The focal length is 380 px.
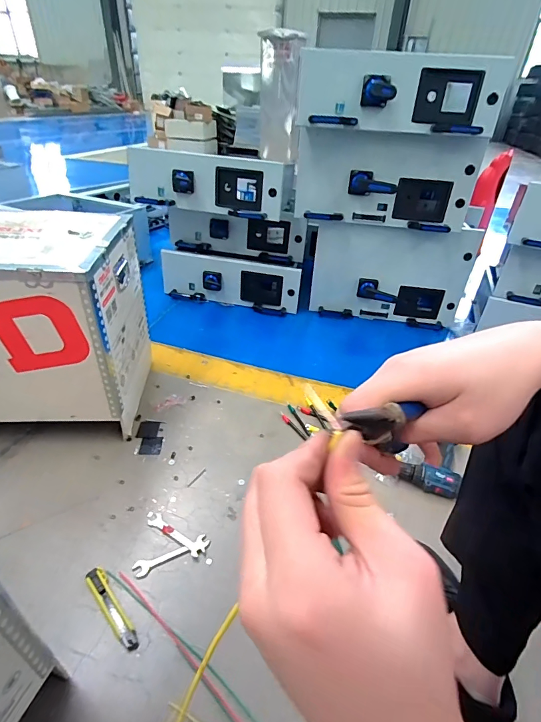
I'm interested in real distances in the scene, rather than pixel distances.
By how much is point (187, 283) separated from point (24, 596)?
1197 mm

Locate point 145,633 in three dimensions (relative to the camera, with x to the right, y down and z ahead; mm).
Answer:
(-213, 463, 643)

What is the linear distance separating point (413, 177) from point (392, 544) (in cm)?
135.2

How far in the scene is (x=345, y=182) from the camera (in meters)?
1.273

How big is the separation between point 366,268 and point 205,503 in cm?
104.8

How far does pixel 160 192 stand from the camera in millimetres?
1427

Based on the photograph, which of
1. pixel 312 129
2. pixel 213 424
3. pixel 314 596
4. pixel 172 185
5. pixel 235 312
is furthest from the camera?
pixel 235 312

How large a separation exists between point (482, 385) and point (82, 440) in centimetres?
96.6

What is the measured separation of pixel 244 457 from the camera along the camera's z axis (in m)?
0.971

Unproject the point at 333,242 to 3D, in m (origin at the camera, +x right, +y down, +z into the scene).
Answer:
(0.237, -0.443, 1.412)

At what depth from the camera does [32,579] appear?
0.689 metres

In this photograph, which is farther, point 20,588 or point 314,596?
point 20,588

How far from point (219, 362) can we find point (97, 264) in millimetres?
585

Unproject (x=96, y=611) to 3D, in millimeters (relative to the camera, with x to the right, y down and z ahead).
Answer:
(-304, 438, 662)

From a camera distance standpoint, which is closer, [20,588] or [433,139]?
[20,588]

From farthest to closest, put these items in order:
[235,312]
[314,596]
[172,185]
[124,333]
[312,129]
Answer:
[235,312] > [172,185] > [312,129] > [124,333] > [314,596]

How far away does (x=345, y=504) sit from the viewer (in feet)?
0.556

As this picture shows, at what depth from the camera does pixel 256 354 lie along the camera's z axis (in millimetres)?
1544

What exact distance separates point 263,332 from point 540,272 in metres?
0.999

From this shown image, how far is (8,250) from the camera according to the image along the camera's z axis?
0.751 metres

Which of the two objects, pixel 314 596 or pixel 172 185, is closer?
pixel 314 596

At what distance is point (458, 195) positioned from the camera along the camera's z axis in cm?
124.6

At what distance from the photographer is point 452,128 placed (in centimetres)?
112.0
